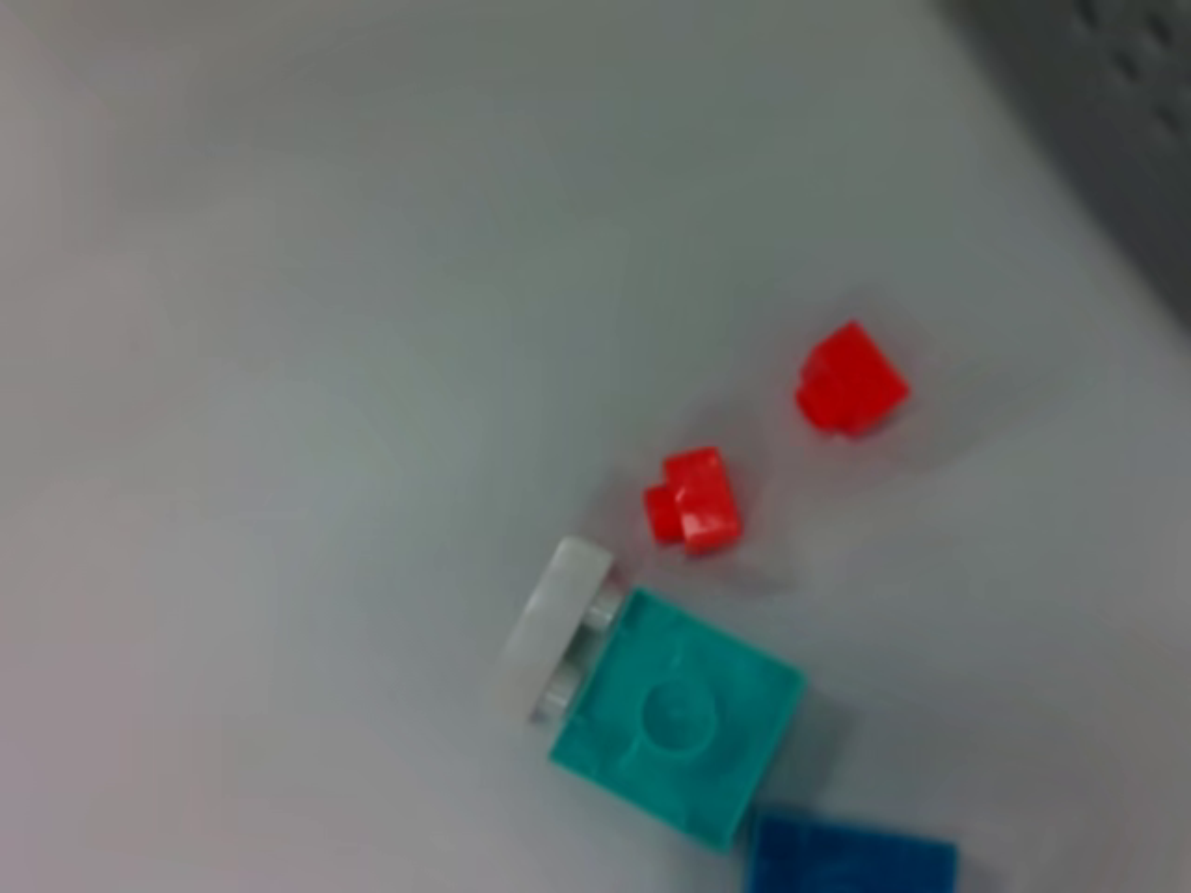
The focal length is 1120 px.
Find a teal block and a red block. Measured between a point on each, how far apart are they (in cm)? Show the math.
Teal block: pixel (680, 717), depth: about 18.6 cm
Red block: pixel (849, 389), depth: about 19.1 cm
Gap in the image plane: about 6.2 cm
Depth gap = 19.1 - 18.6 = 0.5 cm
Total distance = sqrt(gap in the image plane^2 + depth gap^2) = sqrt(6.2^2 + 0.5^2) = 6.2 cm
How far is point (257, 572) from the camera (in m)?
0.199
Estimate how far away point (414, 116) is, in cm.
21.4
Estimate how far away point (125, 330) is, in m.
0.207
